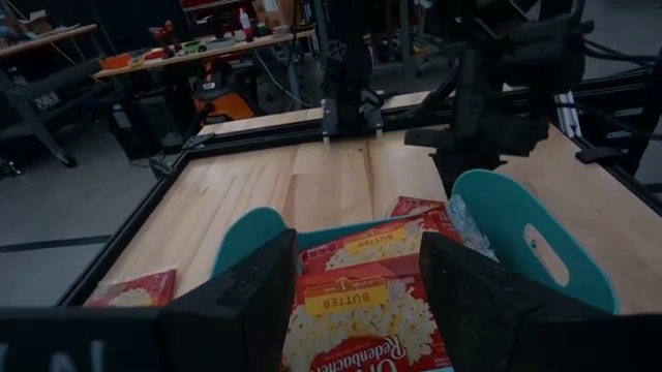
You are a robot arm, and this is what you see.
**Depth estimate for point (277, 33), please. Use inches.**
112.7 inches.

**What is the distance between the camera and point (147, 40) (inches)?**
138.7 inches.

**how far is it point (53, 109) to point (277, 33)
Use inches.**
95.0 inches.

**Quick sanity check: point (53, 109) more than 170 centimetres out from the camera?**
Yes.

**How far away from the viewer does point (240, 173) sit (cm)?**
64.9 centimetres.

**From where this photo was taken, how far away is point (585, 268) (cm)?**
22.5 centimetres.

